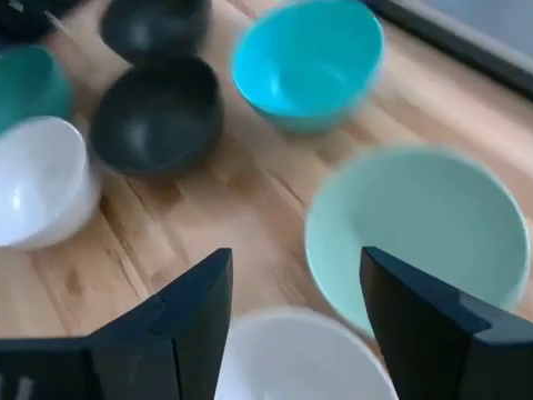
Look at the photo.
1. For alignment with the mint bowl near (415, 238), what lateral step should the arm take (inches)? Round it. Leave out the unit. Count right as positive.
5
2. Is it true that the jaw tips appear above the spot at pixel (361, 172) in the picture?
no
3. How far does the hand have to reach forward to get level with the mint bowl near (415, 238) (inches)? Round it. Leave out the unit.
8
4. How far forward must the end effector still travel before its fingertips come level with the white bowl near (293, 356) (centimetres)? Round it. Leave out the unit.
13
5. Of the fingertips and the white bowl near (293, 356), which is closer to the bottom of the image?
the white bowl near (293, 356)
